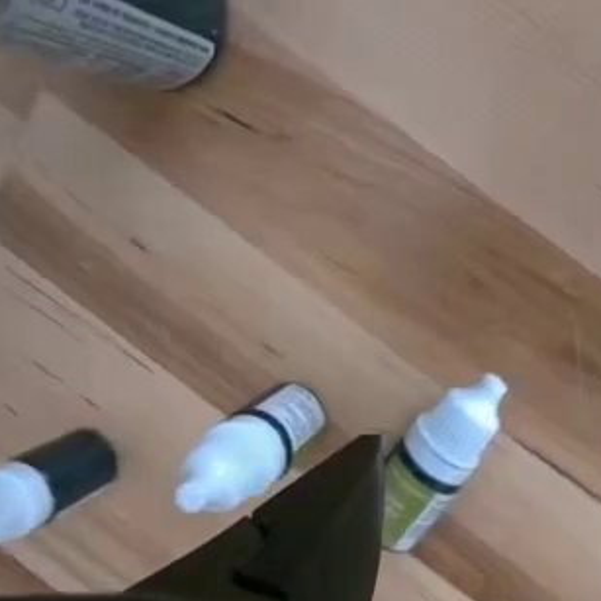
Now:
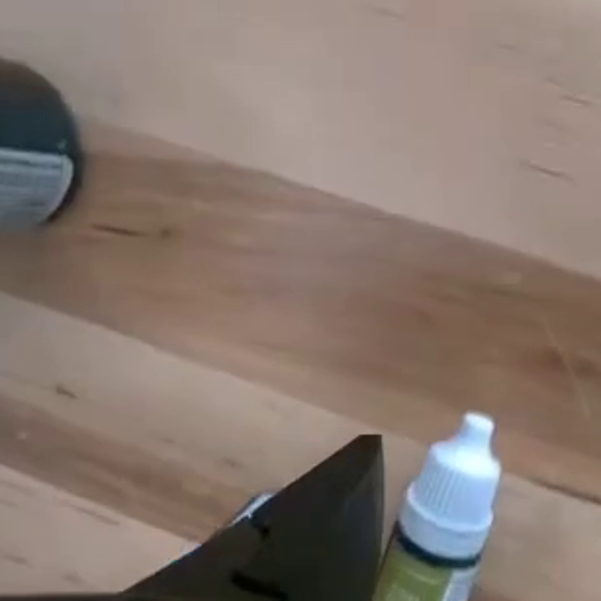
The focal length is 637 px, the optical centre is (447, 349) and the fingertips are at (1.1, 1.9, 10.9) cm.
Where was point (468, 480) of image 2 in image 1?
[471, 426]
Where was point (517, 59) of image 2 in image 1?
out of view
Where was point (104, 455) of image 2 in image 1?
[157, 308]
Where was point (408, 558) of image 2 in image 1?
[404, 471]
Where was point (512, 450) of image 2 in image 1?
[512, 413]
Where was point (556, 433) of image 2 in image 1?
[551, 410]
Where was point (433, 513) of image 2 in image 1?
[435, 442]
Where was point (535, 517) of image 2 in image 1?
[510, 470]
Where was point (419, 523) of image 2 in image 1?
[422, 446]
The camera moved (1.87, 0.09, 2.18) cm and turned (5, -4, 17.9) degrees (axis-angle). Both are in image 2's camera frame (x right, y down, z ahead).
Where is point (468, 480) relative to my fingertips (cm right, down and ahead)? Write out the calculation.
Match in image 1: (471, 426)
Lens distortion: small
With the camera's turn undone = (471, 426) rotated by (-5, 4, -17.9) degrees = (547, 465)
Shift in x = 547 - 468 = 79 px
Pixels from centre = 547 - 447 = 100 px
Depth = (focal length * move right - pixels from centre * move ahead) / shift = (637 * 1.87 - 100 * 2.18) / 79 = (1191.19 - 218) / 79 = 973.19 / 79 = 12.3 cm
Right of the camera = (x - centre x) * depth / focal length = (468 - 447) * 12.3 / 637 = 0.4 cm
Down from the camera = (y - centre y) * depth / focal length = (480 - 349) * 12.3 / 637 = 2.5 cm
Offset = (right, down, depth) - fingertips = (0.4, 2.5, 12.3) - (1.1, 1.9, 10.9) = (-0.7, 0.6, 1.4) cm
Between the fingers? maybe
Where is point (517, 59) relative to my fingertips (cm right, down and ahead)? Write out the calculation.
Match in image 1: out of view, so can't triangulate
Estimated depth ≈ 11.3 cm
Right of the camera = (x - centre x) * depth / focal length = (517 - 447) * 11.3 / 637 = 1.2 cm
Down from the camera = (y - centre y) * depth / focal length = (59 - 349) * 11.3 / 637 = -5.1 cm
Offset = (right, down, depth) - fingertips = (1.2, -5.1, 11.3) - (1.1, 1.9, 10.9) = (0.1, -7.0, 0.4) cm
Between the fingers? no
